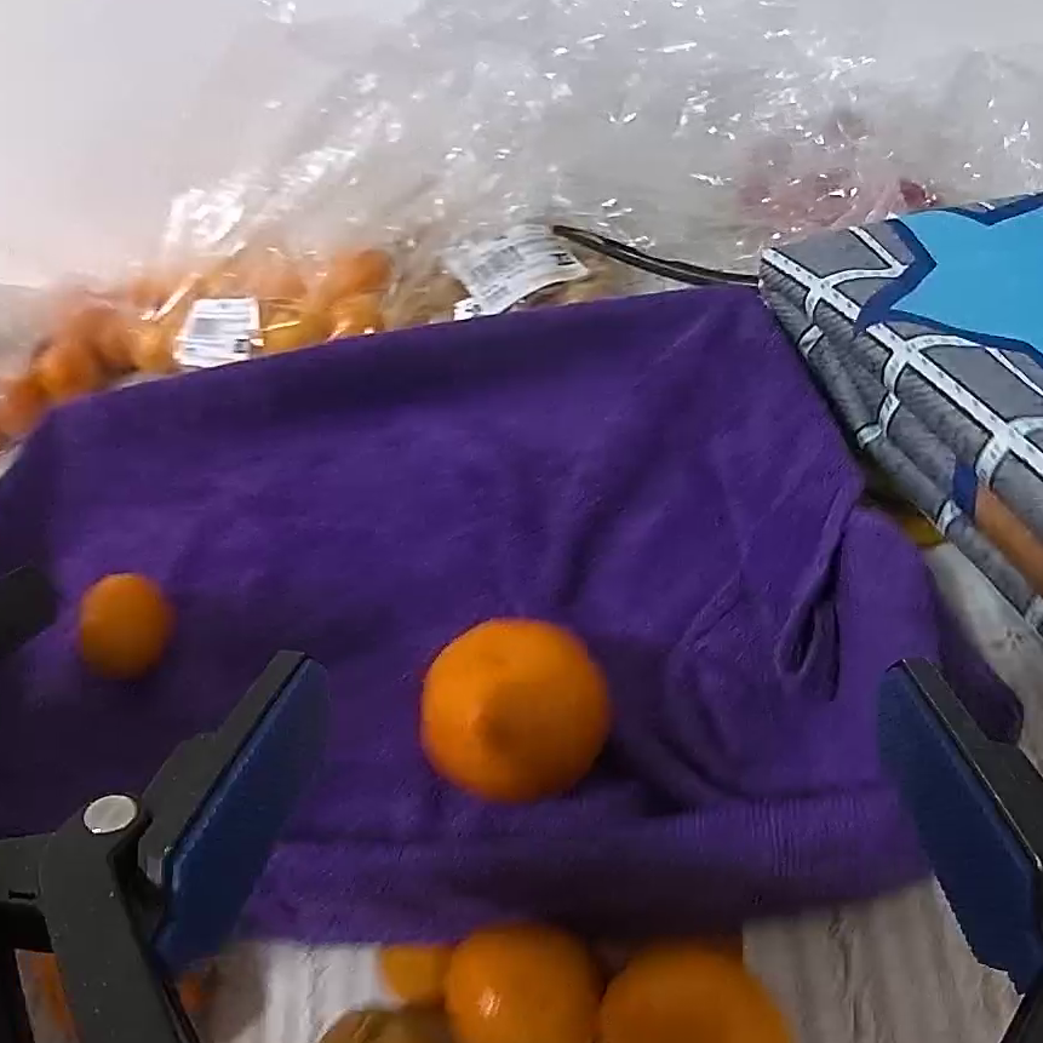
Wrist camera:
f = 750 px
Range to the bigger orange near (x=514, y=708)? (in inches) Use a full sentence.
The bigger orange near (x=514, y=708) lies at roughly 5.9 in from the camera.
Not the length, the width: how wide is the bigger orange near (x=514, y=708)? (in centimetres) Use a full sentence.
To fit around the bigger orange near (x=514, y=708), the fingers should spread 4.2 cm.
